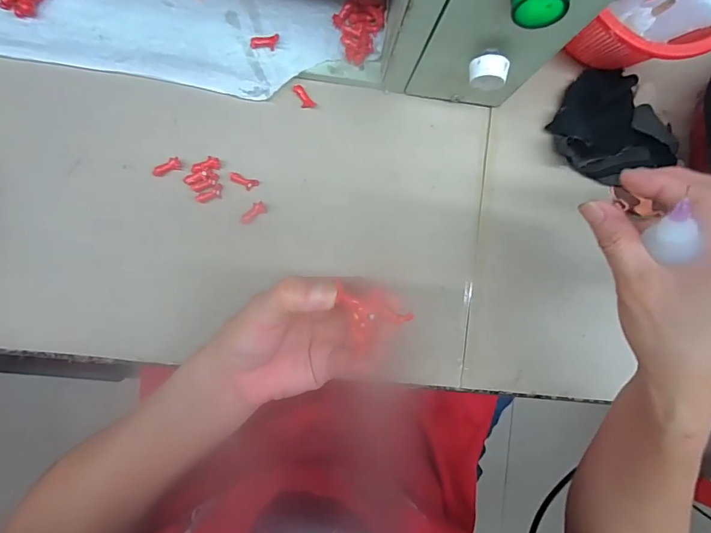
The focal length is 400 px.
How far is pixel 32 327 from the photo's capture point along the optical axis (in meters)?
0.308

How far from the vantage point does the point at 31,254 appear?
0.306 metres

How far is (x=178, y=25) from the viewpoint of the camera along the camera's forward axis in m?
0.310

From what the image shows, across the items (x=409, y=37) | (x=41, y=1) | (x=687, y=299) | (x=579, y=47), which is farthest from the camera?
(x=579, y=47)

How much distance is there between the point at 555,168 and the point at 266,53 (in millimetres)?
262

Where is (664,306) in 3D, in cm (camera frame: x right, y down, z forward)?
(16.2, 2.1, 21.1)

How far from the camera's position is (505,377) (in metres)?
0.357

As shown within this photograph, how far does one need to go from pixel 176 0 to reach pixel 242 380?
0.289 meters

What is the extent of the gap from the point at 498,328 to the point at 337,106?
23.9cm

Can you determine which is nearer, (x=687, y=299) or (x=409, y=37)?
(x=687, y=299)

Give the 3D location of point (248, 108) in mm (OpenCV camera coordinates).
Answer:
(-87, -129, 329)

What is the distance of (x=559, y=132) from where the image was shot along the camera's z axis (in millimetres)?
349

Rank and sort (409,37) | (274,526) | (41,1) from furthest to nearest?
(41,1)
(409,37)
(274,526)

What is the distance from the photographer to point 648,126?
330mm

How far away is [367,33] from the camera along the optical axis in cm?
32.0

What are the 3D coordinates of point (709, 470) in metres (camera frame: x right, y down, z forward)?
(1.027, 0.593, 1.170)

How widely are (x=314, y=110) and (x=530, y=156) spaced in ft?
0.632

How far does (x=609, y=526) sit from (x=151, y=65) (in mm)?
492

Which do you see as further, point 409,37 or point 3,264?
point 3,264

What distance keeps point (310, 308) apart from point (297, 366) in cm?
6.3

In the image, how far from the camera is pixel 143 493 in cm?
27.3

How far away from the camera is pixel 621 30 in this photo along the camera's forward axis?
0.295m

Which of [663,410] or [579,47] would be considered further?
[579,47]
